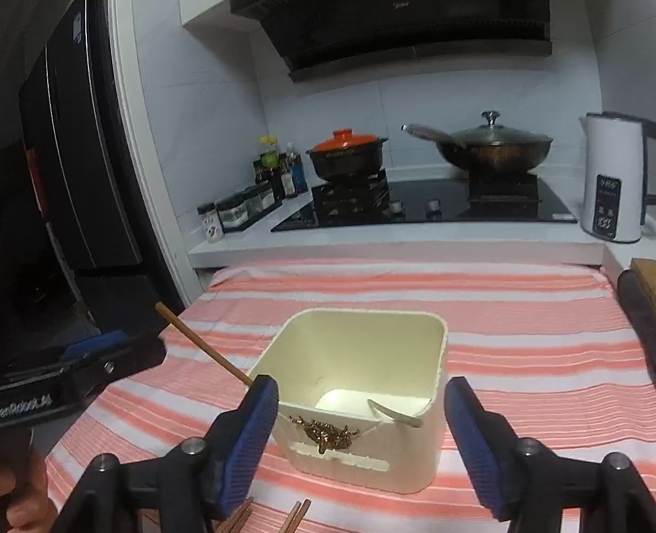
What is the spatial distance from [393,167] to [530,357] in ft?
3.062

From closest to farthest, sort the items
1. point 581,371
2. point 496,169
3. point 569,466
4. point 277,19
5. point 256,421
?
point 569,466
point 256,421
point 581,371
point 496,169
point 277,19

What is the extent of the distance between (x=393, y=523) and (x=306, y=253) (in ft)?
1.892

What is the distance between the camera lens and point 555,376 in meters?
0.309

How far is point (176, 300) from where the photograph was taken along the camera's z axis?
0.928 meters

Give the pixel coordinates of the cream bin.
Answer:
(365, 393)

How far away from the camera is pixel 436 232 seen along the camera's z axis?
63.6 cm

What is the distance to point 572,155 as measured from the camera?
84.7 centimetres

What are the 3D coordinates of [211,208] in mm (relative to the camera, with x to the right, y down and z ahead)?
(-336, -169, 897)

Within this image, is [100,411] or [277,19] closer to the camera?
[100,411]

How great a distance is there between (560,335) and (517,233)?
0.853 ft

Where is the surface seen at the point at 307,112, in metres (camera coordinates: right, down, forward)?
(-0.088, -0.593, 1.170)

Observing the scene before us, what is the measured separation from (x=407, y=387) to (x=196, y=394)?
30.7 centimetres

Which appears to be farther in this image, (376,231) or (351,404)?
(376,231)

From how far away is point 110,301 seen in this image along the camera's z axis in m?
1.198

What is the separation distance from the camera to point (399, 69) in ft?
3.188

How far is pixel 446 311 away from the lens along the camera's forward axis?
1.580ft

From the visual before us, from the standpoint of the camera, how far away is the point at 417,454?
0.217m
